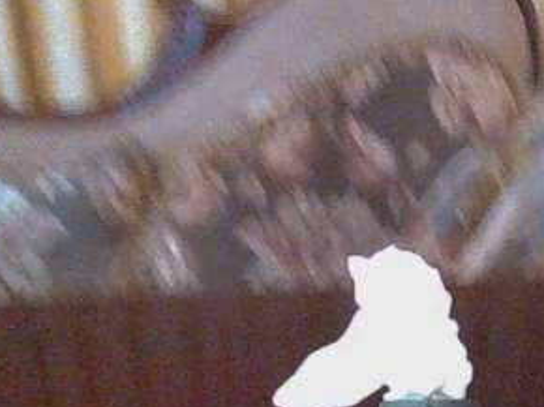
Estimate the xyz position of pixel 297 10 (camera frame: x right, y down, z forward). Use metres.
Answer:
(0.059, -0.410, 1.592)

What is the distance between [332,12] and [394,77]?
0.878 ft

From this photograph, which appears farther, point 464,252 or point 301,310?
point 464,252

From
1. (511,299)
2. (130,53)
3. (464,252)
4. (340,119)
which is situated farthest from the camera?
(130,53)

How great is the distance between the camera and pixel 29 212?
149.0 cm

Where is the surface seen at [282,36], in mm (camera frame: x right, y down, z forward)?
(27, -354, 1594)

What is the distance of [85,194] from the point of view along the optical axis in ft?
4.912

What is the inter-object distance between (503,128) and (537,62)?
35.0 cm

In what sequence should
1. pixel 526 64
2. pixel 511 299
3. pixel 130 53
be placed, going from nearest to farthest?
pixel 511 299, pixel 526 64, pixel 130 53

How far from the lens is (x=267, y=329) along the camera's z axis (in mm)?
462

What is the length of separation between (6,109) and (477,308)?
1.461 m

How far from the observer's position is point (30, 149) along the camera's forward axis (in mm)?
1630

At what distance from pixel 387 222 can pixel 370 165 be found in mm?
112

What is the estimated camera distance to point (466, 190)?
1077 millimetres

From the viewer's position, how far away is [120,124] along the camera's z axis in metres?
1.665

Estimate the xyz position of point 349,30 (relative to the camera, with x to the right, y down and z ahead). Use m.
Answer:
(0.166, -0.360, 1.545)

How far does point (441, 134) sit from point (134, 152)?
0.614 meters

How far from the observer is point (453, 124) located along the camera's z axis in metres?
1.365

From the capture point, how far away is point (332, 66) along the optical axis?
4.636ft

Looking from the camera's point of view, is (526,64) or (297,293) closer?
(297,293)

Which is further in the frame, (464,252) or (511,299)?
(464,252)

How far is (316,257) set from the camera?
4.585 ft

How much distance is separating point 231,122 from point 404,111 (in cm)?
34.2
